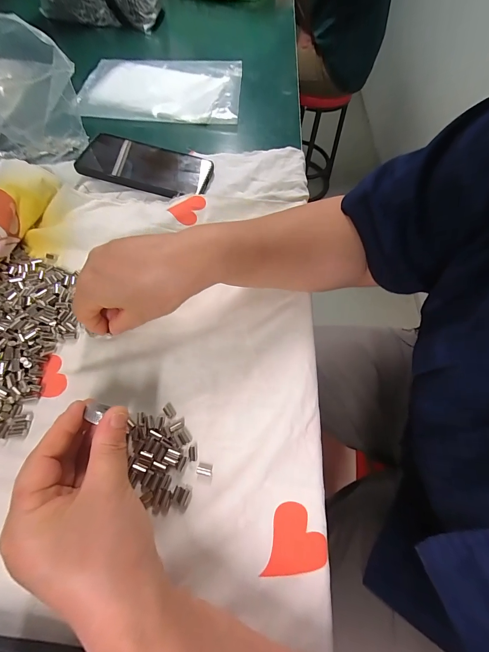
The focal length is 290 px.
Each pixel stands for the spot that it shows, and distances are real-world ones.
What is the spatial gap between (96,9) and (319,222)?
2.399 ft

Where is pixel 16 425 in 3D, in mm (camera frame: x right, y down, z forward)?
(-180, 78, 230)

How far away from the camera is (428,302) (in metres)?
0.250

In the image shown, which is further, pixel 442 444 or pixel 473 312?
pixel 442 444

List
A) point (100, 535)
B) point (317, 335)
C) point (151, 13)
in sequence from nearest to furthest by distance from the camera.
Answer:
1. point (100, 535)
2. point (317, 335)
3. point (151, 13)

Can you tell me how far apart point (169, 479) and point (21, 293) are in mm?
224

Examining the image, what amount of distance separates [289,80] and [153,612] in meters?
0.696

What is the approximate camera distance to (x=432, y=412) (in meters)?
0.235

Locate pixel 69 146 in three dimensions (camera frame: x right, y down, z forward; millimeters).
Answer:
(-241, -248, 404)

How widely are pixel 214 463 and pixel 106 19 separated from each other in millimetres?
875

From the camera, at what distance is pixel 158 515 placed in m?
0.210

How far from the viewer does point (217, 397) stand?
250mm

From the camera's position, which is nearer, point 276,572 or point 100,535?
point 100,535

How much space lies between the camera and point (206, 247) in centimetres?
22.3

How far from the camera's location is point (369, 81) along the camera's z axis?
42.86 inches

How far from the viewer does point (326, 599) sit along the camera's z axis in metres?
0.191

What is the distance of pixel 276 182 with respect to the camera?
1.272 feet

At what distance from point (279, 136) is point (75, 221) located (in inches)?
12.71

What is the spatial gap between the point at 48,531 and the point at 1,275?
0.255m

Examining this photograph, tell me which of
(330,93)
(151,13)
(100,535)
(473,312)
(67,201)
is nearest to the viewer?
(100,535)

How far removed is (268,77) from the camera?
0.528 meters

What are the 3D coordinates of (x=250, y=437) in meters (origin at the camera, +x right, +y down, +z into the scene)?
(0.005, 0.089, 0.235)

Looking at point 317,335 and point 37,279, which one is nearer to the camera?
point 37,279
